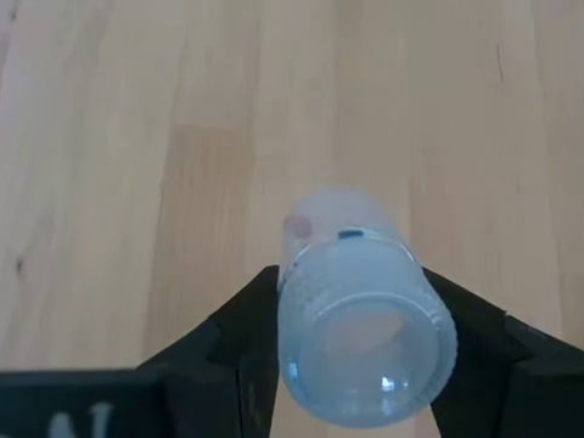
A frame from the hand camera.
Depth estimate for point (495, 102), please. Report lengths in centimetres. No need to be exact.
25 centimetres

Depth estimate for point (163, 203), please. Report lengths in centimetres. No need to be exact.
22 centimetres

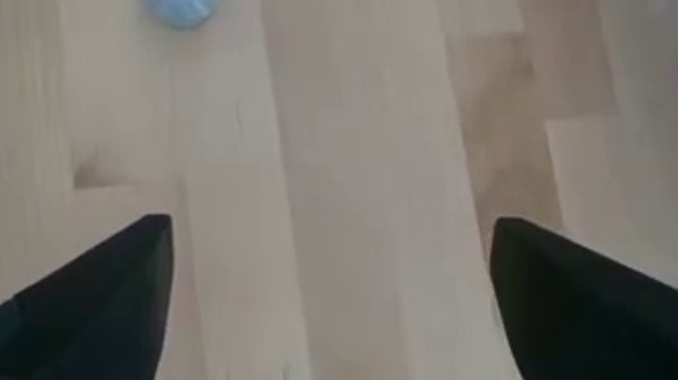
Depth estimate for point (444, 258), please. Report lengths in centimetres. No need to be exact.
33 centimetres

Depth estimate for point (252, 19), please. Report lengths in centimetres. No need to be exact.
31 centimetres

